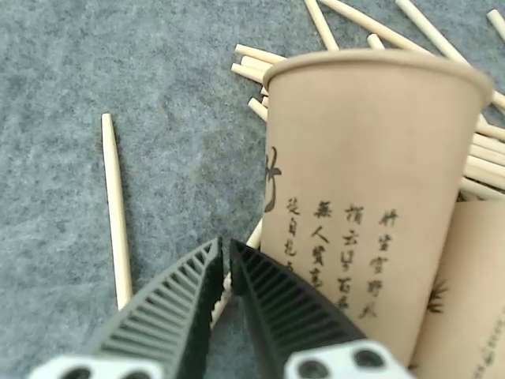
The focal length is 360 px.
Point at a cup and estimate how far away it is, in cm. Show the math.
Location: (371, 197)
Edge pixels: (266, 162), (450, 219)
Span in the image = √((450 - 266)² + (219 - 162)²) = 193 px
True span ≈ 6.1 cm
Depth = focal length × true span / span in the image = 360 × 6.1 / 193 = 11.4 cm
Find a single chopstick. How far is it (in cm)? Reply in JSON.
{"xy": [115, 205], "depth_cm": 16.1}
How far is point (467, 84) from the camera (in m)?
0.10
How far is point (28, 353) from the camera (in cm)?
15.3
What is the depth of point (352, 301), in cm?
11.2
